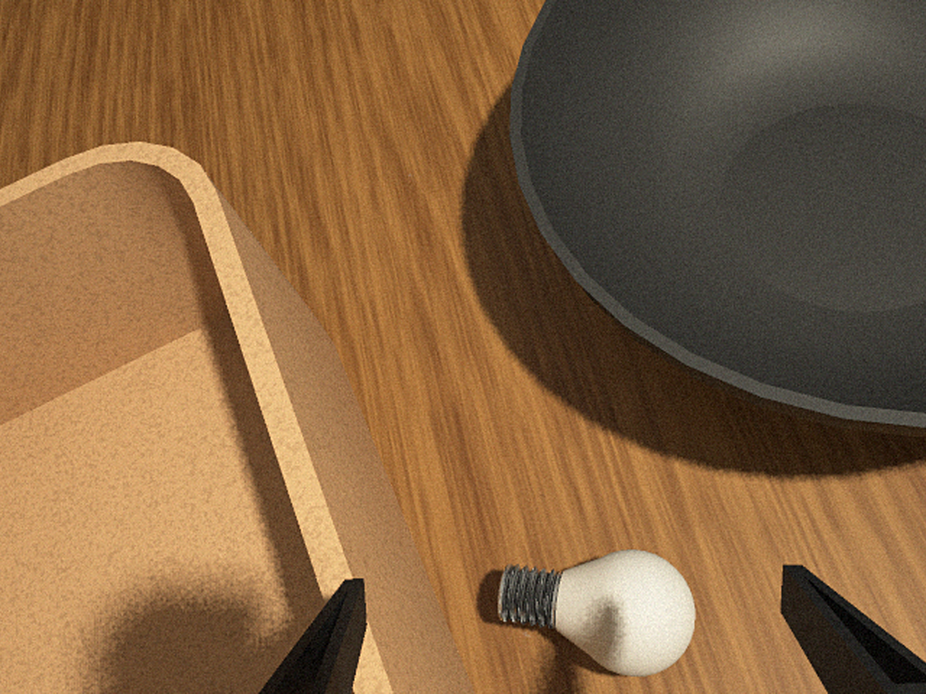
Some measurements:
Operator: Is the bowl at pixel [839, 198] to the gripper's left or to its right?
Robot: Going by the photo, right.
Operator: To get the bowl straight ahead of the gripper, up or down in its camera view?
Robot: Direction: up.
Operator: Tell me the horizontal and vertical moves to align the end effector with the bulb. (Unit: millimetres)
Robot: 14 millimeters to the right and 37 millimeters down in the end effector's frame.
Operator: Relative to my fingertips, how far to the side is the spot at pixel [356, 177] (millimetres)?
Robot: Roughly 58 millimeters to the left.
